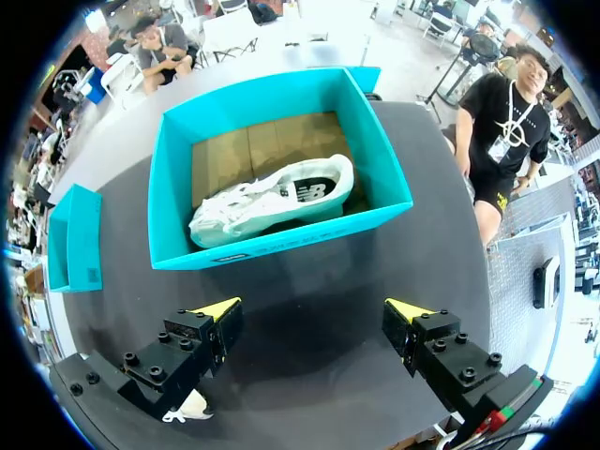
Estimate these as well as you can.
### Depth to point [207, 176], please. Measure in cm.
36.7 centimeters, roughly.

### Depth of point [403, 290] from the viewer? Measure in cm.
35.6 centimeters.

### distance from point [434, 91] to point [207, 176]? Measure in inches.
The distance is about 77.2 inches.

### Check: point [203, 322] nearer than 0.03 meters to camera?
Nope.

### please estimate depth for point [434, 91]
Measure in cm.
Approximately 121.3 centimeters.

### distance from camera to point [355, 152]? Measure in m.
0.371 meters.

